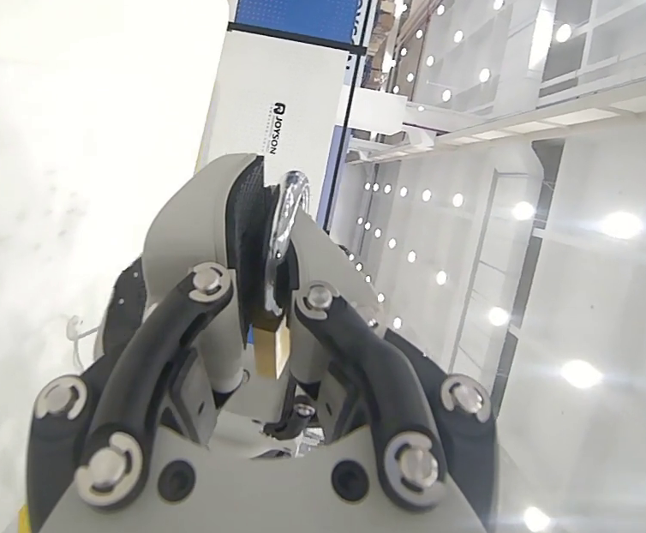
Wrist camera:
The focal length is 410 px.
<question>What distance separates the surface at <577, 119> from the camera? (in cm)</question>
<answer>602.5</answer>
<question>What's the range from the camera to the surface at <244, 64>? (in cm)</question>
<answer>295.4</answer>
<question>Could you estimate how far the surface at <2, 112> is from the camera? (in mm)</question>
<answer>189</answer>
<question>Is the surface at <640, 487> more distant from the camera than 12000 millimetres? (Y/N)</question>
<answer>N</answer>
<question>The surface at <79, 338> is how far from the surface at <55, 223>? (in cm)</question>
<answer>16.1</answer>
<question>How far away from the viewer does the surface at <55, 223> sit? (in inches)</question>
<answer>11.0</answer>
